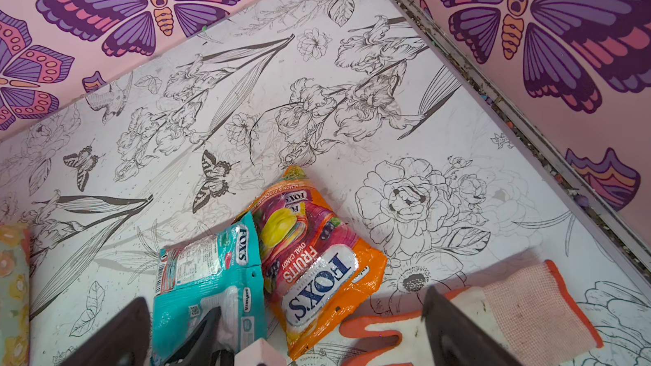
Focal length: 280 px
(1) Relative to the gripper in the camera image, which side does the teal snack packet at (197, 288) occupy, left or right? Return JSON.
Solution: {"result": "left"}
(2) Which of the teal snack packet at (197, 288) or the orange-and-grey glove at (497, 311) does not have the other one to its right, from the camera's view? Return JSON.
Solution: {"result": "the orange-and-grey glove"}
